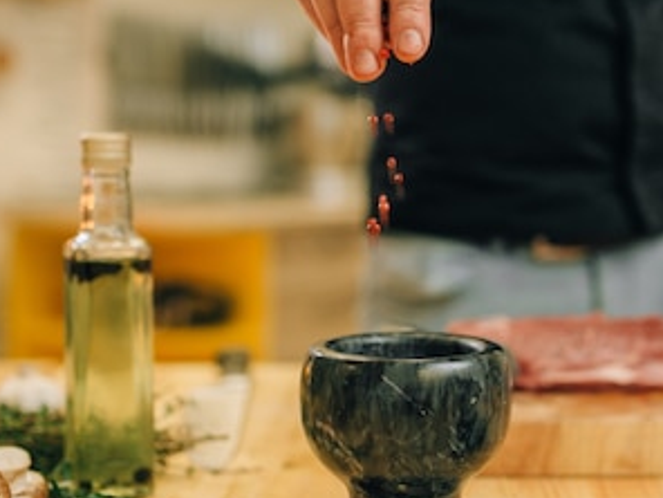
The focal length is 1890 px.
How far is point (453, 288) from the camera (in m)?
1.538
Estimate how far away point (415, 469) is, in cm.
101.7
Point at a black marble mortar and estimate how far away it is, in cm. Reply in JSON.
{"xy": [406, 445], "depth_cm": 101.1}
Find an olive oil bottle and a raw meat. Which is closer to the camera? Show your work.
Olive oil bottle: pixel (106, 330), depth: about 114.3 cm
Raw meat: pixel (646, 351), depth: about 138.2 cm
Comparison: 114.3 < 138.2
Closer to the camera: olive oil bottle
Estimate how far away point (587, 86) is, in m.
1.581
